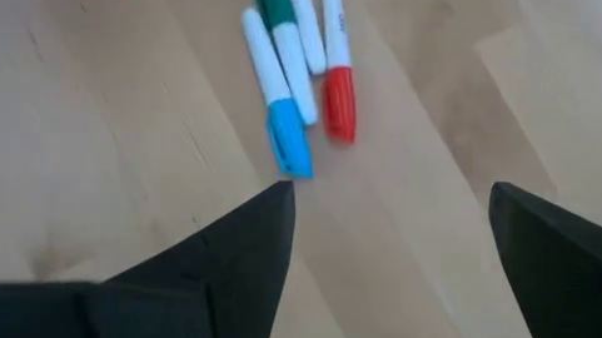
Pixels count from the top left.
> which way from the jaws is the red cap at 339,92 in the image, right or left?
Left
> If we drive the gripper forward 20 cm, do the fingertips go past the point where they'd be even with the red cap at 339,92? Reply YES or NO.
YES
